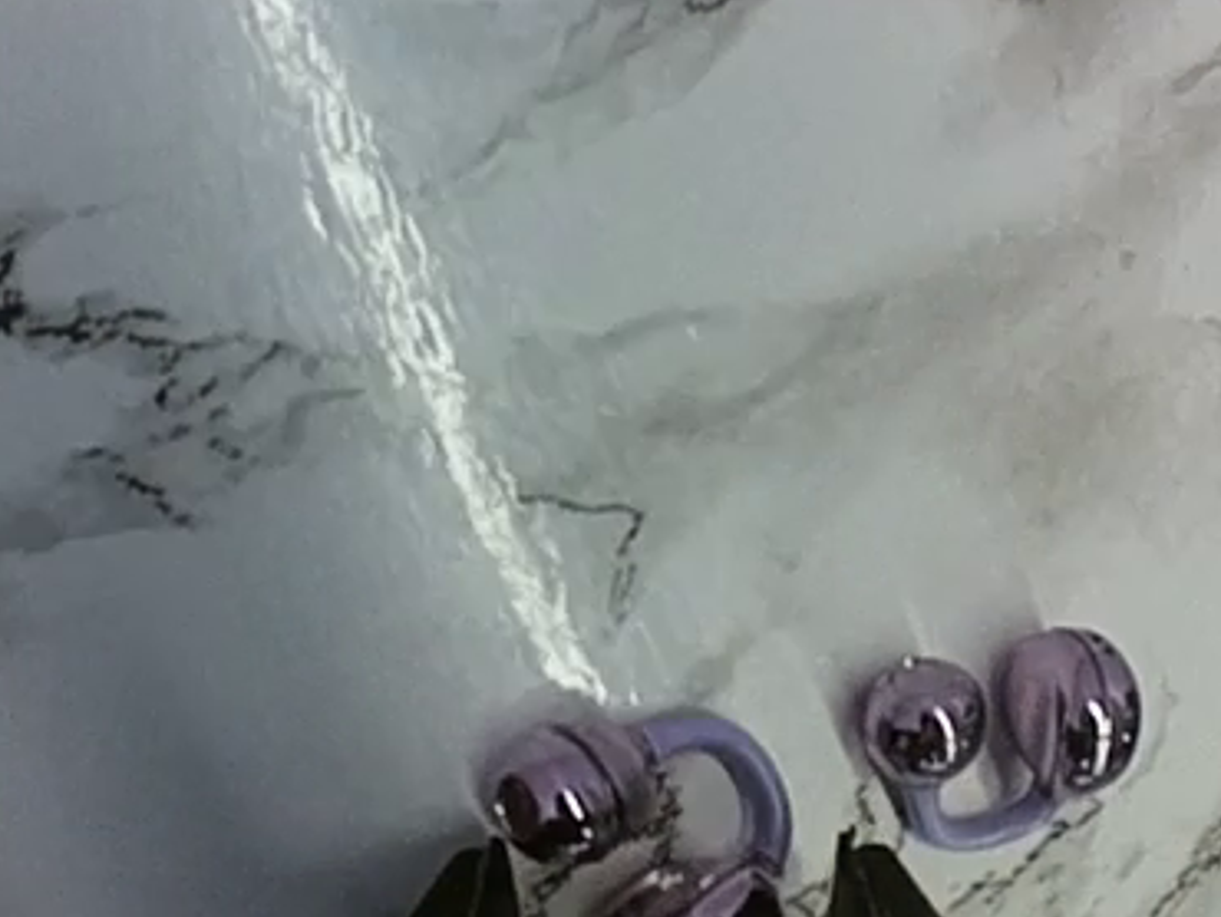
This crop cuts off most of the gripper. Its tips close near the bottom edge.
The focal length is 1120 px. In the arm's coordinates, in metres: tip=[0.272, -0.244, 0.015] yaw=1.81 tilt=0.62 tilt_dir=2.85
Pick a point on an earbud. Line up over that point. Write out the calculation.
Earbud: pixel (1064, 684)
Going straight down, the gripper lands at: (651, 874)
Gap right in the picture ≈ 0.040 m
Gap up in the picture ≈ 0.017 m
Picture right, in the arm's axes = (cos(yaw), sin(yaw)) = (cos(1.81), sin(1.81)) = (-0.237, 0.972)
Picture up, in the arm's axes = (-sin(yaw), cos(yaw)) = (-0.972, -0.237)
Move = gap right * picture right + gap up * picture up = 0.040 * (-0.237, 0.972) + 0.017 * (-0.972, -0.237) = (-0.026, 0.035) m
New position = tip + move = (0.272, -0.244) + (-0.026, 0.035) = (0.246, -0.209) m
Length of the move = sqrt((-0.026)^2 + 0.035^2) = 0.044 m
Lined up to begin with (within 0.02 m)? 0.044 >= 0.02, so no
